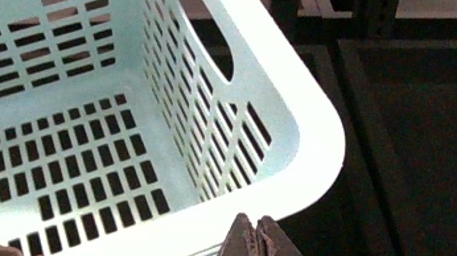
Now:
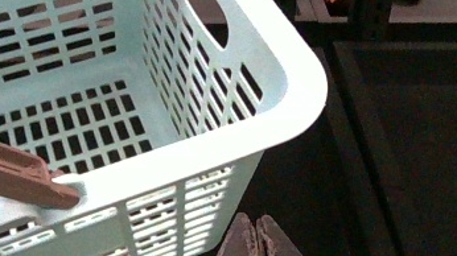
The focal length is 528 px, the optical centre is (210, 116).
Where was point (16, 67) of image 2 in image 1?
[10, 83]
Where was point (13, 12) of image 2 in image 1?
[4, 27]
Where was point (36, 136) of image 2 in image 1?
[32, 157]
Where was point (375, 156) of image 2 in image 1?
[380, 164]
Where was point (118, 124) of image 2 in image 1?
[118, 143]
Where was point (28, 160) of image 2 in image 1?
[3, 254]
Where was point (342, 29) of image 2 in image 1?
[347, 25]
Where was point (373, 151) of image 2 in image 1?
[377, 158]
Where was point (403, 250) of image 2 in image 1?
out of view
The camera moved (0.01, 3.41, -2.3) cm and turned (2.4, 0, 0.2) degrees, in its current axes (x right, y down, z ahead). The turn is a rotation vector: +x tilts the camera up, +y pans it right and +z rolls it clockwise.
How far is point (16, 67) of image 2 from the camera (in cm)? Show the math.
Match in image 1: (10, 83)
Lens distortion: small
With the camera's turn undone = (10, 83) rotated by (-2.4, 0, -0.2) degrees = (10, 106)
Parallax in y = 106 - 67 = 39 px
Pixels from centre = 106 - 116 = -10 px
Depth = (focal length * move down - pixels from centre * move ahead) / parallax = (528 * 3.41 - (-10) * (-2.3)) / 39 = (1800.48 - 23) / 39 = 1777.48 / 39 = 45.6 cm
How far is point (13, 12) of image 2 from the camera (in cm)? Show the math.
Match in image 1: (4, 27)
Lens distortion: small
With the camera's turn undone = (4, 27) rotated by (-2.4, 0, -0.2) degrees = (5, 50)
Parallax in y = 50 - 12 = 38 px
Pixels from centre = 50 - 116 = -66 px
Depth = (focal length * move down - pixels from centre * move ahead) / parallax = (528 * 3.41 - (-66) * (-2.3)) / 38 = (1800.48 - 151.8) / 38 = 1648.68 / 38 = 43.4 cm
